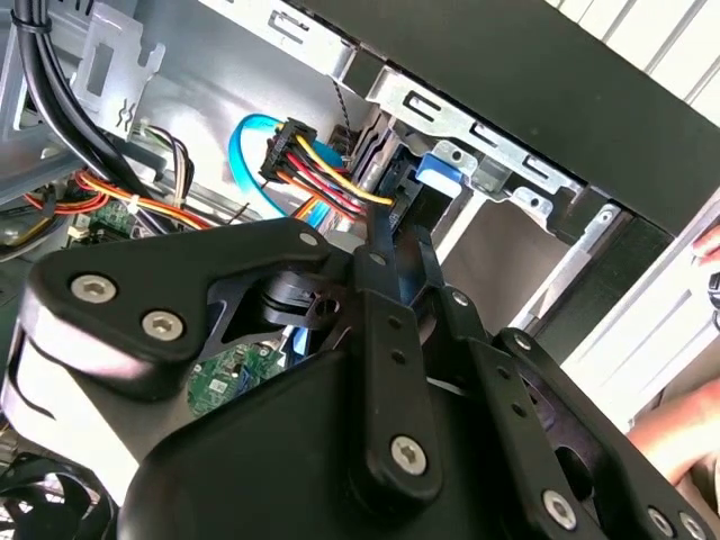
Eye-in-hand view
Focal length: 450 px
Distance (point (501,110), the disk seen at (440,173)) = 3.0 cm
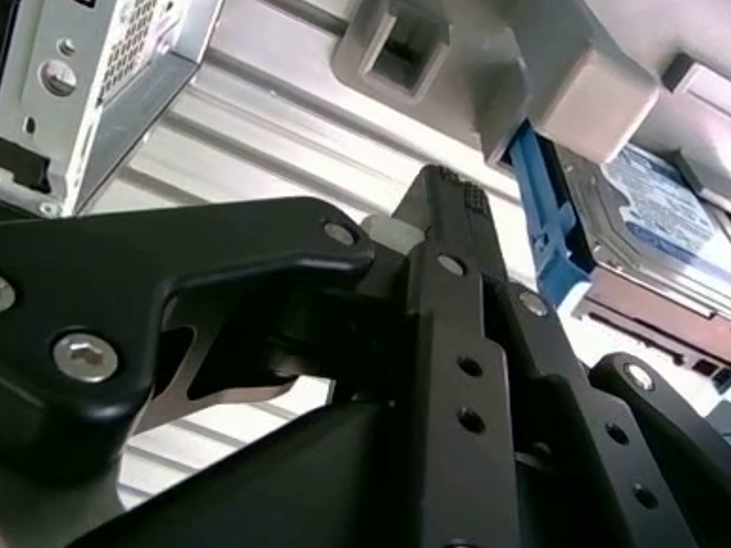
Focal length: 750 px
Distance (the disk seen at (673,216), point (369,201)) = 15.9 cm
